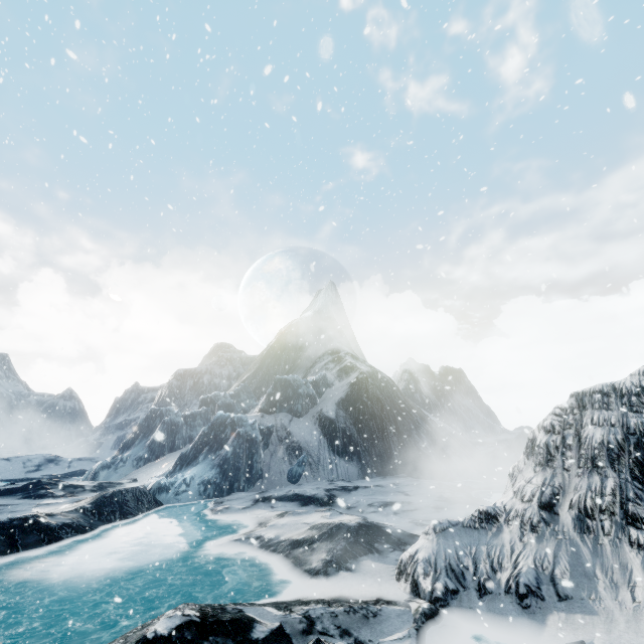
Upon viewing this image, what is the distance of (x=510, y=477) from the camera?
10.4 meters

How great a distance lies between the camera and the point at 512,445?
110 feet

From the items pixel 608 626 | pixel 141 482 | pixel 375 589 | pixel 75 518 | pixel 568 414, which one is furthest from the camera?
pixel 141 482

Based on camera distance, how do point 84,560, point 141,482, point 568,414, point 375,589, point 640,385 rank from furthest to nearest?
point 141,482, point 84,560, point 568,414, point 640,385, point 375,589

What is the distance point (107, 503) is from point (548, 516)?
1936 centimetres

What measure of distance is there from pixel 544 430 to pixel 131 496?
20389 mm

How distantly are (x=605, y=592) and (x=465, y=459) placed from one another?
26.0 metres

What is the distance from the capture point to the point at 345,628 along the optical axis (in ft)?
19.4

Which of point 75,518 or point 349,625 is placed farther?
point 75,518

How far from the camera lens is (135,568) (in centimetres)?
1049

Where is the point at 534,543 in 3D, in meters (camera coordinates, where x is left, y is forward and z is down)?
(-5.07, 7.67, 5.29)

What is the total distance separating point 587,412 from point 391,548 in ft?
23.2

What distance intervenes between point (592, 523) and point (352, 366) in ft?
111

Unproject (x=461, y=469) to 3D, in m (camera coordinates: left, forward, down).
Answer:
(-12.16, 28.09, 12.86)

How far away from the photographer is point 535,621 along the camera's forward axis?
6199 mm

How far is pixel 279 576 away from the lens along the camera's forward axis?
9.07 meters

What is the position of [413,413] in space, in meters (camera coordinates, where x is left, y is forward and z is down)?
(-9.37, 33.12, 9.37)

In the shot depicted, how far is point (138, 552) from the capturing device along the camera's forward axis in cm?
1209

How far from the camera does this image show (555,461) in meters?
9.07

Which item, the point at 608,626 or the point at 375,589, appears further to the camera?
the point at 375,589

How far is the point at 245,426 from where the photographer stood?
28.1 metres

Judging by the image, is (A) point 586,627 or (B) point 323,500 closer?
(A) point 586,627

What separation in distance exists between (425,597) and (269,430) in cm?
2384
